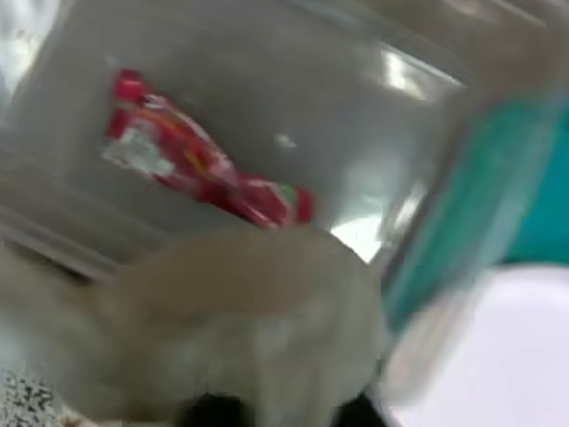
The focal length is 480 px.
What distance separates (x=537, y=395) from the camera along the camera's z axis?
0.298m

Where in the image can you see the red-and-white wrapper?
(202,168)

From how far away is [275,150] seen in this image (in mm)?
300

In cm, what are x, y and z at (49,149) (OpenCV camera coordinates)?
(-14.9, -4.1, 30.2)

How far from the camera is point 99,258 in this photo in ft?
0.988

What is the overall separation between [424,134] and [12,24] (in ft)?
0.882

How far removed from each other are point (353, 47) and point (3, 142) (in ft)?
0.752

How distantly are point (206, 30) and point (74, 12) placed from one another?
0.085 m

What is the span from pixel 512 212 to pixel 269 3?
202 mm

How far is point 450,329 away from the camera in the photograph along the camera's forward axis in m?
0.293

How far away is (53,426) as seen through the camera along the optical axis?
0.304 metres

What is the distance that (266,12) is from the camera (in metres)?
0.297

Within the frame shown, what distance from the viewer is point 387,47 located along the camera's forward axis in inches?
11.66

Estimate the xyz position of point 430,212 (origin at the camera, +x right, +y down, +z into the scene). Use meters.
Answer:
(0.091, -0.001, 0.297)

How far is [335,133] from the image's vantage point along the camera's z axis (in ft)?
0.979
